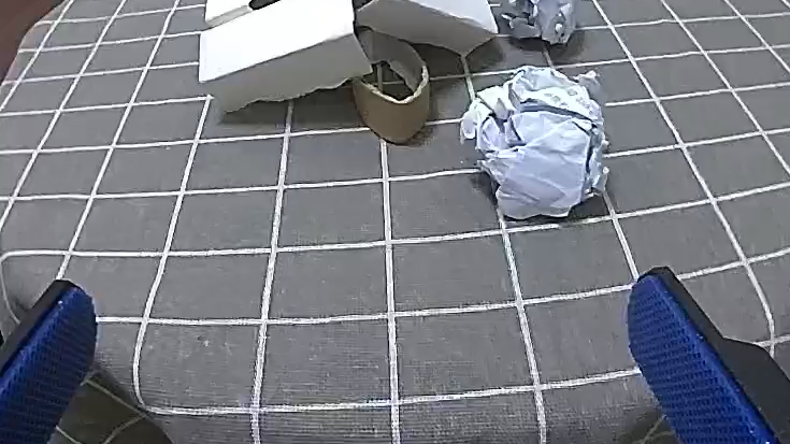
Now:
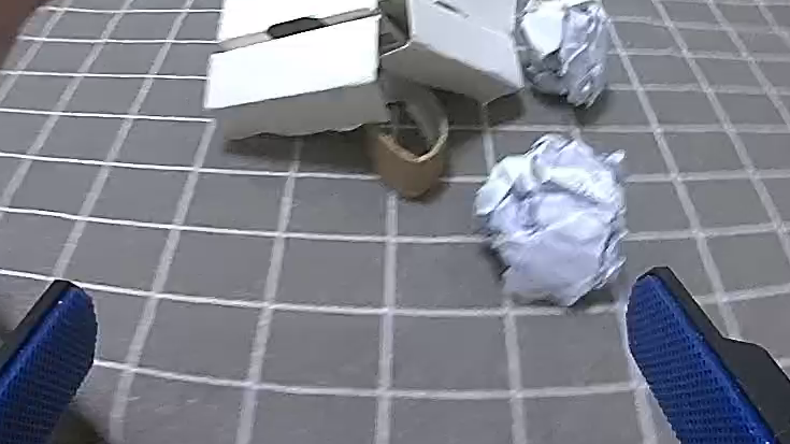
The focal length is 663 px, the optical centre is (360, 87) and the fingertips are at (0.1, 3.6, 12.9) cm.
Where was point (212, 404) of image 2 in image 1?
[226, 344]
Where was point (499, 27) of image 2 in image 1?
out of view
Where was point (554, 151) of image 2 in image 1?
[530, 77]
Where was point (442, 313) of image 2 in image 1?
[440, 238]
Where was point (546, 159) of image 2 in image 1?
[523, 84]
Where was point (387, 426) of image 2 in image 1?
[396, 345]
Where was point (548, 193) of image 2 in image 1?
[527, 111]
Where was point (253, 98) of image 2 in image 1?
[242, 65]
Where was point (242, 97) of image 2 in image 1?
[232, 66]
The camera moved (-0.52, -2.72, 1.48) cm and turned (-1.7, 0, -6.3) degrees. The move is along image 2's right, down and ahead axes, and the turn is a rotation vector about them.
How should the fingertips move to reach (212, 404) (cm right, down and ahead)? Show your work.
Match in image 1: (226, 344)
Lens distortion: too large to triangulate
Estimated depth ~ 18.4 cm
Right of the camera ~ -4.6 cm
Down from the camera ~ 9.8 cm
Offset = (right, down, depth) - fingertips = (-4.6, 9.8, 18.4) - (0.1, 3.6, 12.9) = (-4.7, 6.2, 5.5) cm
Between the fingers? no
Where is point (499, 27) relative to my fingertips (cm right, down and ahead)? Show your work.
Match in image 1: out of view, so can't triangulate
Estimated depth ~ 29.5 cm
Right of the camera = (x - centre x) * depth / focal length = (499 - 360) * 29.5 / 663 = 6.2 cm
Down from the camera = (y - centre y) * depth / focal length = (27 - 87) * 29.5 / 663 = -2.7 cm
Offset = (right, down, depth) - fingertips = (6.2, -2.7, 29.5) - (0.1, 3.6, 12.9) = (6.1, -6.3, 16.6) cm
Between the fingers? no
